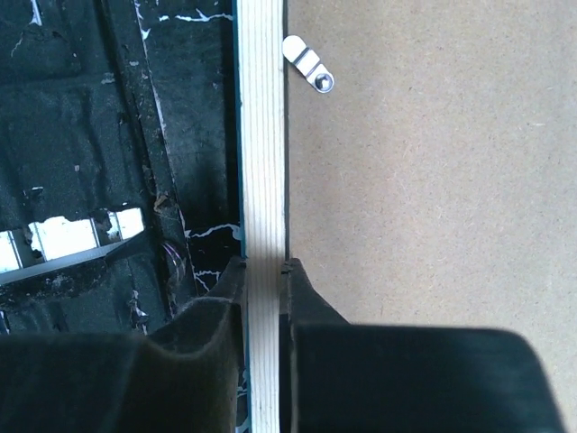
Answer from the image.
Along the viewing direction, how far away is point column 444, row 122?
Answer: 16 cm.
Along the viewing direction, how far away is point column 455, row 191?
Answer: 17 cm.
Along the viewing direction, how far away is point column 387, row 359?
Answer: 3 cm.
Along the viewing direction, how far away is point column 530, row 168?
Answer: 18 cm.
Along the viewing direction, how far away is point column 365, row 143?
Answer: 16 cm.
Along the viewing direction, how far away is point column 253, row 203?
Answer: 13 cm.
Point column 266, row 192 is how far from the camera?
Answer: Close to 13 cm.
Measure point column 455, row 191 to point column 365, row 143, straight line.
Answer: Straight line: 5 cm.
